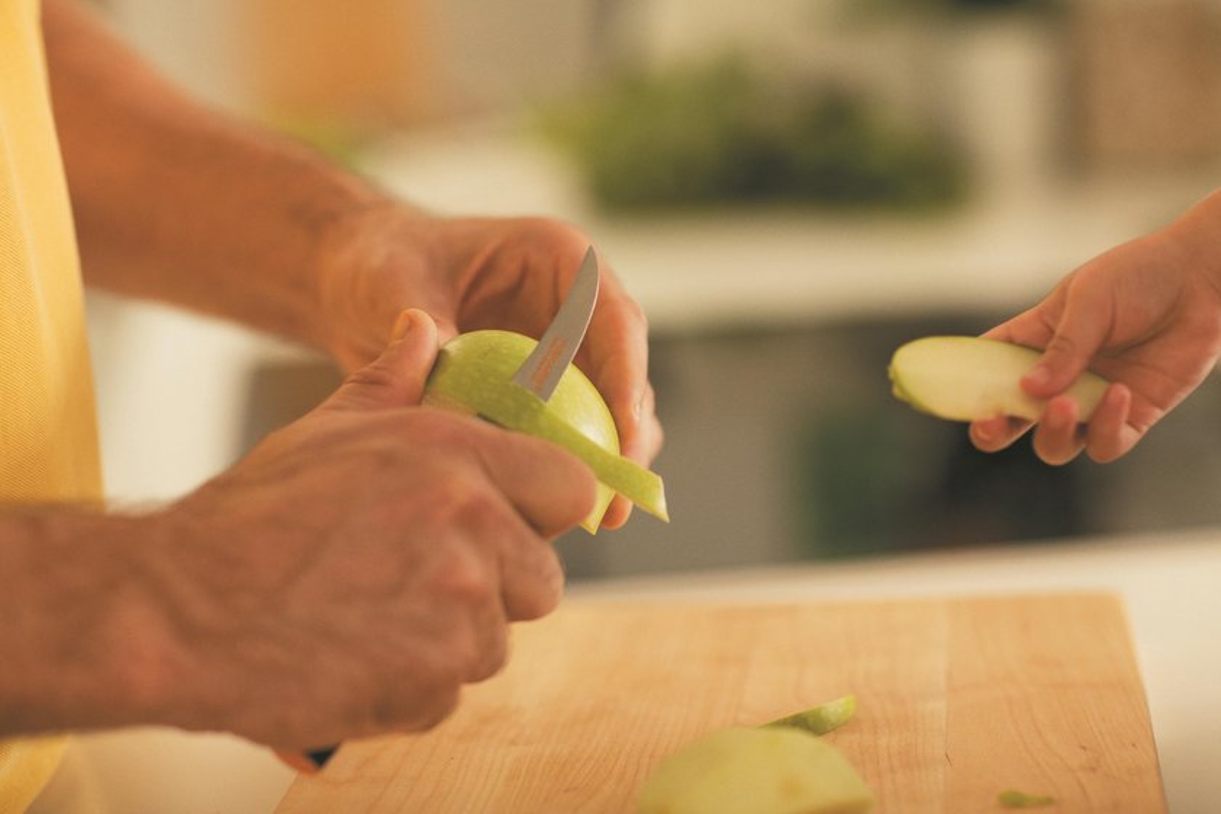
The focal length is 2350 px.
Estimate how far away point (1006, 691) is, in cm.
78.8
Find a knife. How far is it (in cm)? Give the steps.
Pixel: (532, 381)
Edges: (305, 769), (593, 250)
Size in pixels = √((593 − 305)² + (769 − 250)²) = 594 px
Actual size ≈ 18.0 cm
Depth = focal length × actual size / size in pixels = 2350 × 18.0 / 594 = 71.2 cm
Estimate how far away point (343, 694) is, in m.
0.61
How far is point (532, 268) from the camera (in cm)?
82.4
